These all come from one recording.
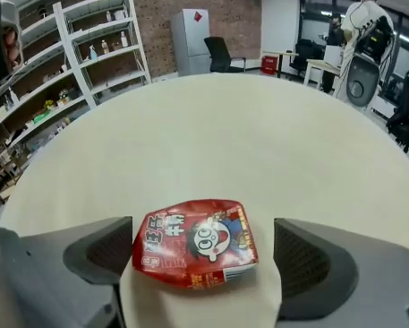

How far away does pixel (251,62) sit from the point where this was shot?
3.7 metres.
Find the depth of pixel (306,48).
2.3 metres.
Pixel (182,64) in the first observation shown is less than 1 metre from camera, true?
No.
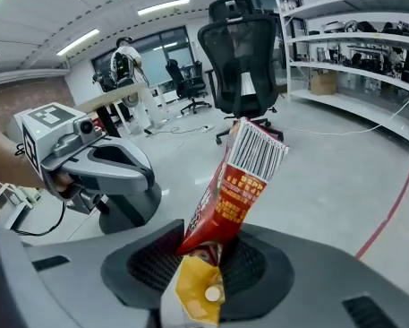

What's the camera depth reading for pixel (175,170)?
1.3 metres.
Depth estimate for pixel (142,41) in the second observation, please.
3.4 metres.
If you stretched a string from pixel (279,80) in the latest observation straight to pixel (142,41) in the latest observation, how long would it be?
4.6 metres.
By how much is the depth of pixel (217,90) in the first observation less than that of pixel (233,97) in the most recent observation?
0.6 metres.
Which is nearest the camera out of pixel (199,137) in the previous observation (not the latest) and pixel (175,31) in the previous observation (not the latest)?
Pixel (199,137) in the previous observation (not the latest).
